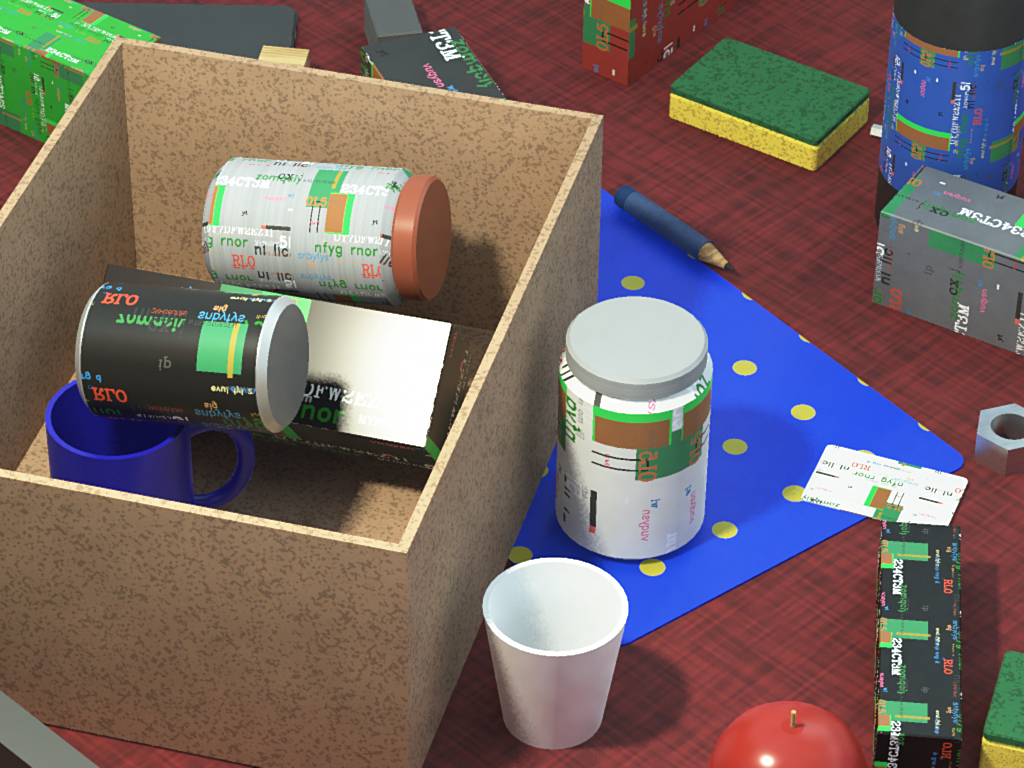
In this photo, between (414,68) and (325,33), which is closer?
(414,68)

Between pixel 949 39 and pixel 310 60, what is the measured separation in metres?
0.483

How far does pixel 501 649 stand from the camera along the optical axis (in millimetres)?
1844

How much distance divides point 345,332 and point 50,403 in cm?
17.5

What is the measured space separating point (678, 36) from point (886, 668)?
666mm

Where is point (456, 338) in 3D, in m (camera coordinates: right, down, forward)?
(-0.032, -0.026, 2.015)

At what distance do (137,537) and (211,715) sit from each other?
120 mm

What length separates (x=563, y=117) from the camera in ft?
6.730

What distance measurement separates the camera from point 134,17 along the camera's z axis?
2428mm

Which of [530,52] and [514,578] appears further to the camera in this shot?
[530,52]

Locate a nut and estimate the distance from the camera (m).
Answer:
(1001,439), 2.061 m

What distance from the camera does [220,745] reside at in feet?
6.127

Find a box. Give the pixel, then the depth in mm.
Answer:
(918, 647), 1892 mm

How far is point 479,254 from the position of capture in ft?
6.986

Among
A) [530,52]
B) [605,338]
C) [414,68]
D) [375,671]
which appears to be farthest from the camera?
[530,52]

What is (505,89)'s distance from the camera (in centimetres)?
237.8

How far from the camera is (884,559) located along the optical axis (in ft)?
6.388

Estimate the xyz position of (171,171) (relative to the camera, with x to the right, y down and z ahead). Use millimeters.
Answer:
(-207, -129, 2154)

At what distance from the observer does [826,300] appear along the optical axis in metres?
2.198
